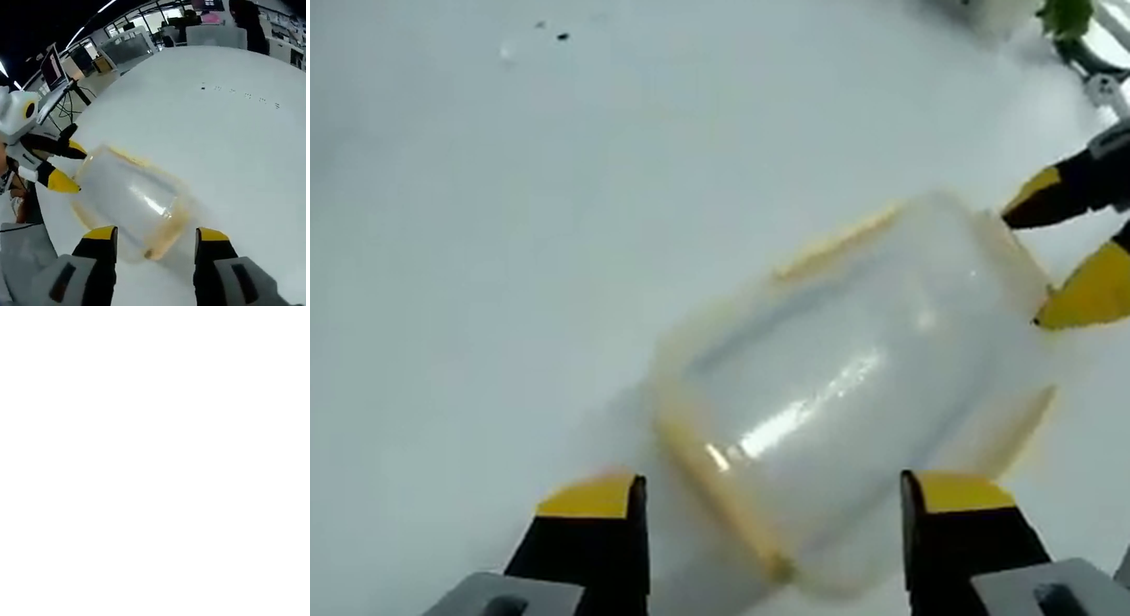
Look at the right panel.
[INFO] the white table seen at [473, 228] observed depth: 22 cm.
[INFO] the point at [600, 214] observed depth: 24 cm.
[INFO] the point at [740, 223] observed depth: 25 cm.
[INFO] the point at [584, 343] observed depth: 21 cm.
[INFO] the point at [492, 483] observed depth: 17 cm.
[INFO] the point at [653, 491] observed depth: 18 cm.
